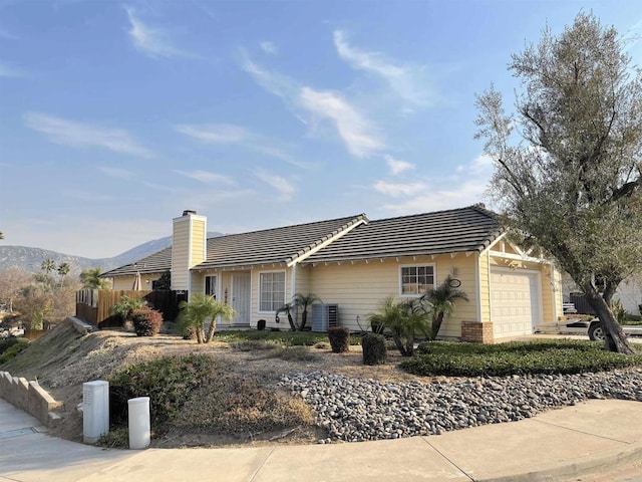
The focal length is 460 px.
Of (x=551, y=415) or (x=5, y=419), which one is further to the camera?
(x=5, y=419)

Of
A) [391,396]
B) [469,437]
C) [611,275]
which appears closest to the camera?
[469,437]

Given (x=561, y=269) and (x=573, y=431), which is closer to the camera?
(x=573, y=431)

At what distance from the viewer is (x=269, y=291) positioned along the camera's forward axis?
1950 cm

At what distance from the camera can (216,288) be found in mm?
21891

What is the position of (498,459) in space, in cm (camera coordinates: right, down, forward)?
(203, 250, 529)

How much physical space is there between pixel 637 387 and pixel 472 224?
7756mm

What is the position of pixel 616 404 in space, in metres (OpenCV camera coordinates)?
(4.98, 2.75, 7.79)

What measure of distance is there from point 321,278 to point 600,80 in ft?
37.3

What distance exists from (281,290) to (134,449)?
1278 centimetres

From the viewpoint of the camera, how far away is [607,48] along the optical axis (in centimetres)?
1092

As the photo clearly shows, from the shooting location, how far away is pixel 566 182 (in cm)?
1088

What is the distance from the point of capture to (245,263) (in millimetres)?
19797

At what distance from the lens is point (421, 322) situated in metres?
10.9

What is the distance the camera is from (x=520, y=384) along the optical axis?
26.7ft

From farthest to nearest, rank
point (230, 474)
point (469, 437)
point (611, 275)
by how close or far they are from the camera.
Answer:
point (611, 275) → point (469, 437) → point (230, 474)

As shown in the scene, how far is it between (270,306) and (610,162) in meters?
13.1

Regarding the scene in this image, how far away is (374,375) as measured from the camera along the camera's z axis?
8.73m

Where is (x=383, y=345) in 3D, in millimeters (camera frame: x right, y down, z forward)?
(1337, 2236, 9852)

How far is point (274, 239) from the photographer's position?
2238 centimetres

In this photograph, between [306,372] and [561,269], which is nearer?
[306,372]

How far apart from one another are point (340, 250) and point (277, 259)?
2546mm

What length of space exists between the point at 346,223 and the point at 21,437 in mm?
15188
